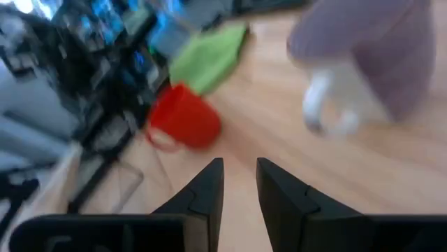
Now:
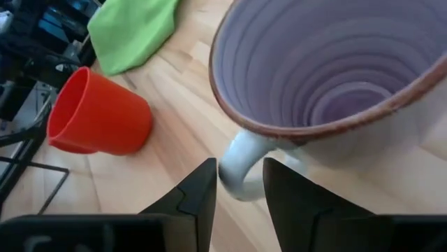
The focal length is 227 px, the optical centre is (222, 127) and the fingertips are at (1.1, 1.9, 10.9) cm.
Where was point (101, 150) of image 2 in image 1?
[185, 143]
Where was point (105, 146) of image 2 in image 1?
[188, 141]
